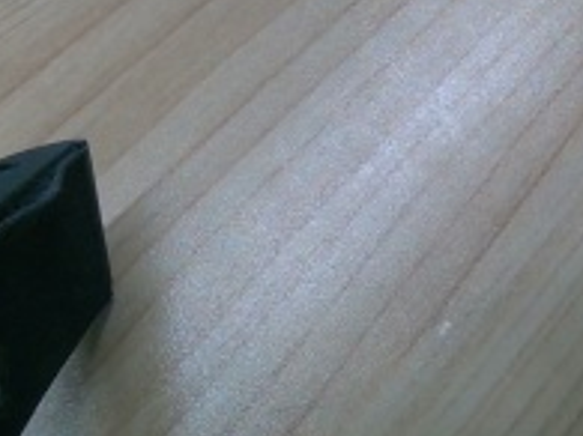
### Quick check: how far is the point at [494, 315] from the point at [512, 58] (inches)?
I'd say 1.7 in.

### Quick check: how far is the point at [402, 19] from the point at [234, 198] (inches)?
I'd say 1.7 in.

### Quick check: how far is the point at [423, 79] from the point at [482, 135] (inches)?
I'd say 0.5 in.

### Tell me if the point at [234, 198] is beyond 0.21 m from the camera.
No.

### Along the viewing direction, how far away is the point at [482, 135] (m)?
Roughly 0.100 m from the viewpoint.

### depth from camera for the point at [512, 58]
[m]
0.104 m from the camera.

